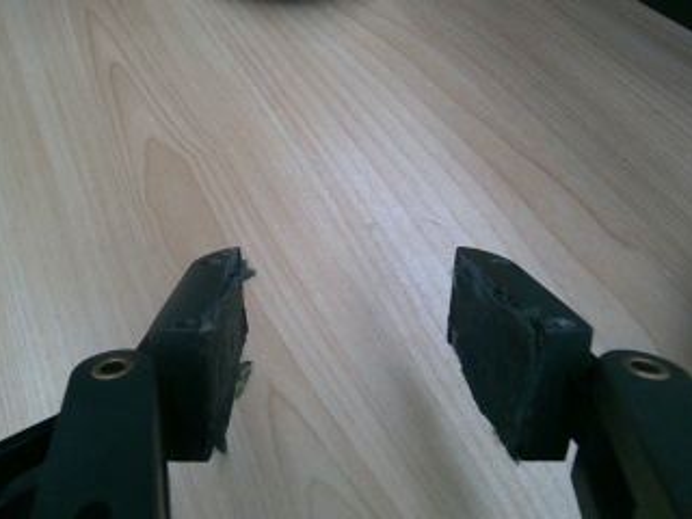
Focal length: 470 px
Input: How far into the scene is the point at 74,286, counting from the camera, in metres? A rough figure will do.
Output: Close to 0.18 m.
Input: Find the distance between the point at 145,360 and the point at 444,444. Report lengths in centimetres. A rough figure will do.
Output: About 11 cm, straight-line.
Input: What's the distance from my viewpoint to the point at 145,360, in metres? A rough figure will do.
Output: About 0.07 m.
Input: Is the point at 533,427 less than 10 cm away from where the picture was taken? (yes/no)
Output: Yes.
